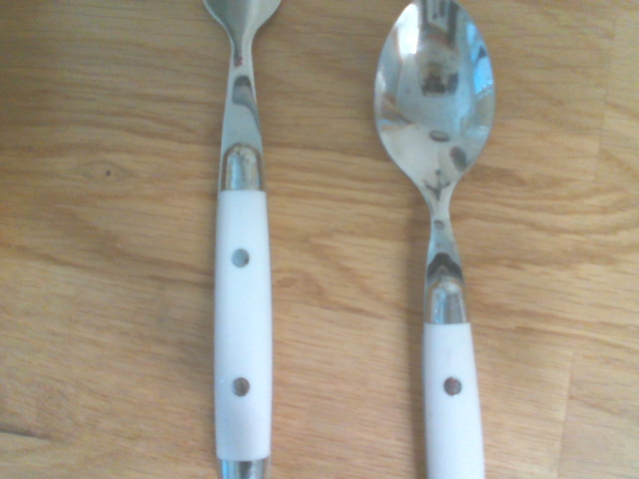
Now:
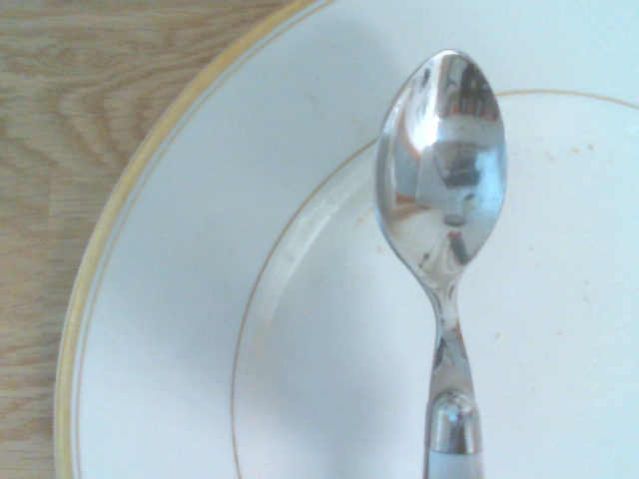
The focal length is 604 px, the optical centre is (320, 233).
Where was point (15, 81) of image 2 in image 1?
out of view
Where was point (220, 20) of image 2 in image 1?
out of view
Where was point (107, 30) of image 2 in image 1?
out of view
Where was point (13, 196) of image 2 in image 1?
out of view
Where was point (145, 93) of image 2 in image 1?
out of view
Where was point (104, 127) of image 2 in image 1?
out of view
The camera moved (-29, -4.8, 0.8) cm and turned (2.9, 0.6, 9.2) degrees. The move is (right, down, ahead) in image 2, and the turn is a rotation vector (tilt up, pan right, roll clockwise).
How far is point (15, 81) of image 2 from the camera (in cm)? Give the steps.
Same point in image 1: out of view, so can't triangulate
Depth ≈ 17.5 cm
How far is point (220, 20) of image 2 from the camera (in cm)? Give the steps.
Same point in image 1: out of view, so can't triangulate
Depth ≈ 17.6 cm
